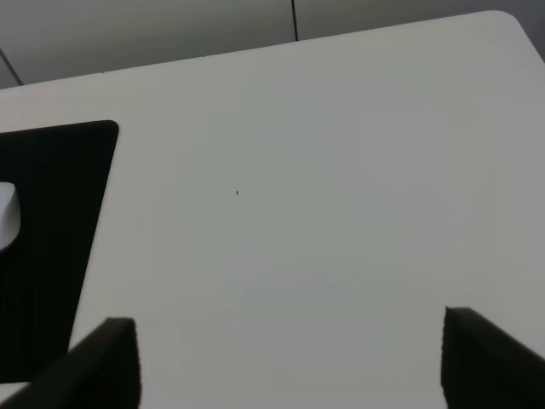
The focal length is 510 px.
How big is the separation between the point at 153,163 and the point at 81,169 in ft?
0.26

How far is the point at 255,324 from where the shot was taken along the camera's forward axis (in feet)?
1.34

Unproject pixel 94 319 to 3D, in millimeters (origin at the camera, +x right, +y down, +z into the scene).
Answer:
(-148, 93, 434)

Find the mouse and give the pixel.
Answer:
(7, 217)

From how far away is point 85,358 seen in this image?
0.357ft

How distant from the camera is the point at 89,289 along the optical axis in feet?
1.49

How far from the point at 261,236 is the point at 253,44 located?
36.8 centimetres

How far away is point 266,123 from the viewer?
1.815 feet

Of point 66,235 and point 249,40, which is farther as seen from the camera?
point 249,40

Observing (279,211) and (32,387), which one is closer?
(32,387)

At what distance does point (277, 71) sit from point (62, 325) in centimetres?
36.2

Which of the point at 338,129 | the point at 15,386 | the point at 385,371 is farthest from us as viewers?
the point at 338,129

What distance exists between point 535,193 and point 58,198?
17.85 inches

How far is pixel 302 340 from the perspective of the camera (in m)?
0.40

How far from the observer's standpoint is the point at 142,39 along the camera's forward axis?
713mm

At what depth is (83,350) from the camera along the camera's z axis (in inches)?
4.30

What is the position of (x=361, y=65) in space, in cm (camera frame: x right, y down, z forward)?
(10.4, -16.4, 59.1)

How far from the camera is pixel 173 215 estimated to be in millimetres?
493
